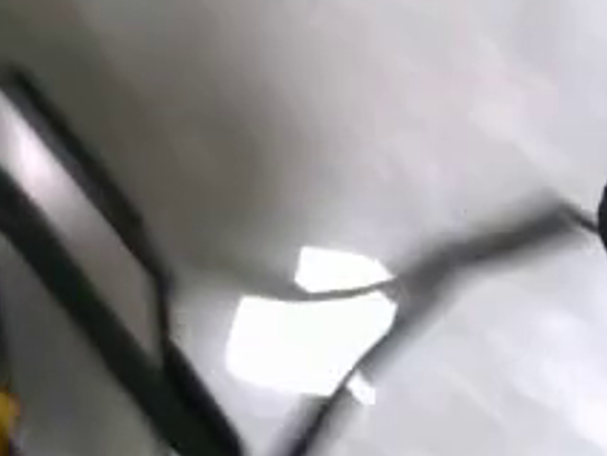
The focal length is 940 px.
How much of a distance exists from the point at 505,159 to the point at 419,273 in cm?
11.8

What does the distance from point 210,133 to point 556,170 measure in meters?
0.287

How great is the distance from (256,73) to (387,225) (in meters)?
0.168

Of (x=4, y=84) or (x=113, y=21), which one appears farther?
(x=113, y=21)

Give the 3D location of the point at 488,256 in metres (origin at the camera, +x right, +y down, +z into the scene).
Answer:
(0.152, 0.024, 0.816)

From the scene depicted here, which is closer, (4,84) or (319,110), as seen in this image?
(4,84)

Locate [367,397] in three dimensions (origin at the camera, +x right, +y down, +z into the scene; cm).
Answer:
(5.4, 14.8, 83.6)

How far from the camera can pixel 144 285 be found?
0.533 meters

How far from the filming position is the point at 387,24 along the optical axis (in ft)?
2.527

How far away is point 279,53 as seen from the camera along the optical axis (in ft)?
2.512

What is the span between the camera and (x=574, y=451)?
86.2cm

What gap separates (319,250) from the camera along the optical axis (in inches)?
31.61

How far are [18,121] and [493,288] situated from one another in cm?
46.7

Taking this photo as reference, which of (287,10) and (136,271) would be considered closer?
(136,271)

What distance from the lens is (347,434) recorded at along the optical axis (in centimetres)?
84.2

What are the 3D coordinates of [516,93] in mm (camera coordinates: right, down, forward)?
(170, -109, 792)

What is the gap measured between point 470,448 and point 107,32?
1.559 feet

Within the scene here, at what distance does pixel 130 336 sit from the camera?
0.527 meters

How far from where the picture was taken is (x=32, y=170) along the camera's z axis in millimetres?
492

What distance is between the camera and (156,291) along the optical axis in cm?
54.1

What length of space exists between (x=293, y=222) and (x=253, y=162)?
0.201 feet
